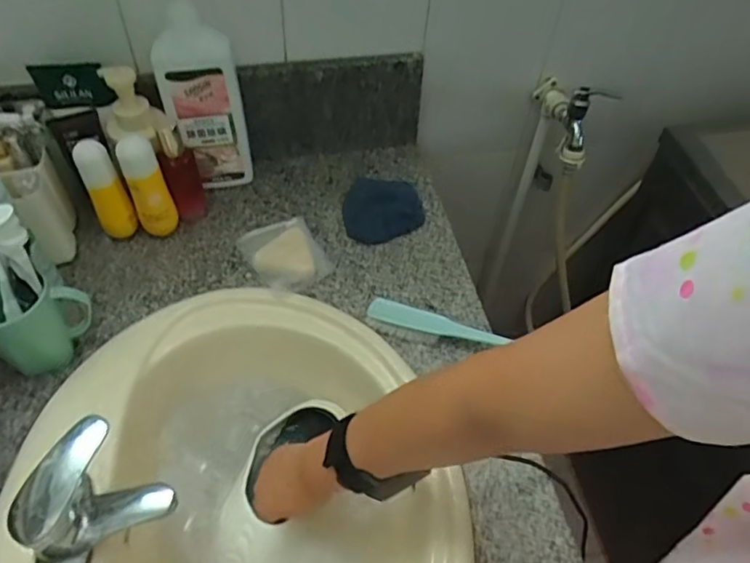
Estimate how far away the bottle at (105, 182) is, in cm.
74.2
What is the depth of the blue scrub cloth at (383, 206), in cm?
83.9
